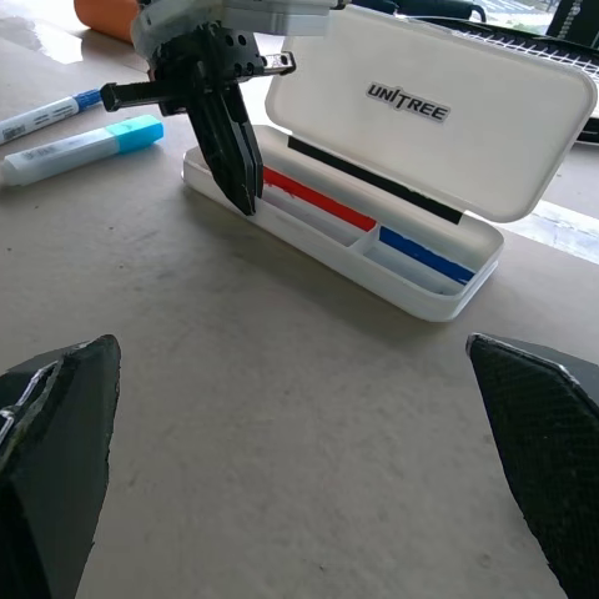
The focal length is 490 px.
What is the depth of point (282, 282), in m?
0.256
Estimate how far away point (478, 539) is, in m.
0.168
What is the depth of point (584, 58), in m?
0.567
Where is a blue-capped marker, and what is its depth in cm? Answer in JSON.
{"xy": [25, 167], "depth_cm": 29.8}
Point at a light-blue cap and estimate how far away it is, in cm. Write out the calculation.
Pixel: (139, 131)
Opposite edges: (131, 119), (141, 148)
Apparent size = √((141 - 131)² + (148 - 119)²) = 31 px
True size ≈ 2.1 cm
Depth = focal length · true size / apparent size = 490 · 2.1 / 31 = 33.2 cm
